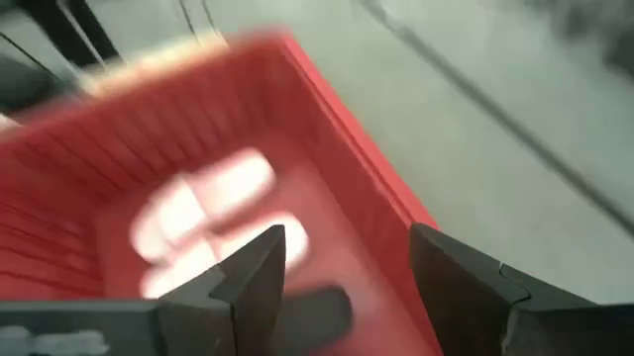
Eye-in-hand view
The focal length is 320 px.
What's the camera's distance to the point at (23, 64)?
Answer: around 547 mm
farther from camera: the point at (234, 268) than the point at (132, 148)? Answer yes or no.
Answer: no
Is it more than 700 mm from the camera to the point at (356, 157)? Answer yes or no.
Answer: no
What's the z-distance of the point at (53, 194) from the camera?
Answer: around 480 mm
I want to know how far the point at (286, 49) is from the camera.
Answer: around 434 mm
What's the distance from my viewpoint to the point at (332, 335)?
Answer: around 439 mm
